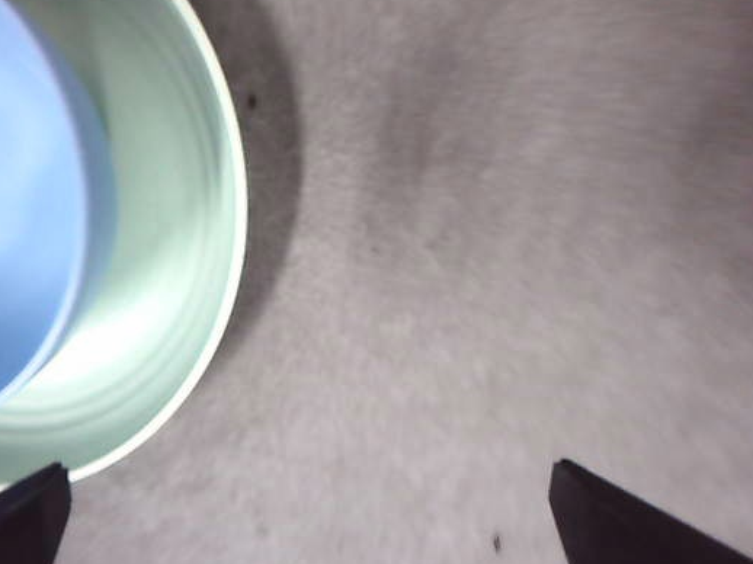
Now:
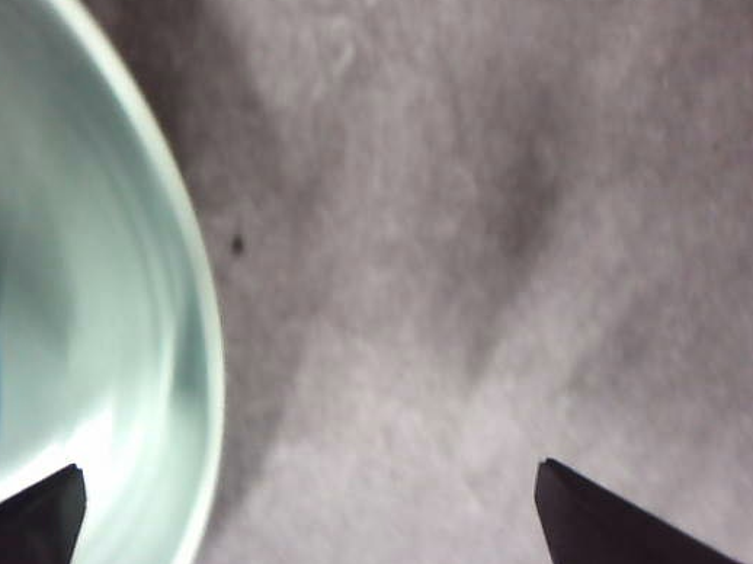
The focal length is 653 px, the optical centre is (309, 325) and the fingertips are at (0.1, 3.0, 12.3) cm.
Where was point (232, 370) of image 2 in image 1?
[256, 188]
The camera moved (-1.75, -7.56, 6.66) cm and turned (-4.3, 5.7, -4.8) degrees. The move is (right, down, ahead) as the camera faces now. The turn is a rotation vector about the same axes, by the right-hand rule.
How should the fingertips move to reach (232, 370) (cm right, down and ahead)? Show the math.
Match in image 1: (256, 188)
Lens distortion: small
Corrected for the turn = (256, 188) rotated by (4.3, -5.7, 4.8) degrees = (202, 127)
Shift in y = 127 − 370 = -243 px
Pixels from centre = 127 − 325 = -198 px
Depth = (focal length × move down − pixels from centre × move ahead) ÷ shift = (653 × (-7.56) − (-198) × 6.66) ÷ (-243) = (-4936.68 − (-1318.68)) ÷ (-243) = -3618 ÷ (-243) = 14.9 cm
Right of the camera = (x − centre x) × depth ÷ focal length = (232 − 309) × 14.9 ÷ 653 = -1.8 cm
Down from the camera = (y − centre y) × depth ÷ focal length = (370 − 325) × 14.9 ÷ 653 = 1.0 cm
From the fingertips = (right, down, depth) − fingertips = (-1.8, 1.0, 14.9) − (0.1, 3.0, 12.3) = (-1.9, -2.0, 2.6) cm
Between the fingers? no
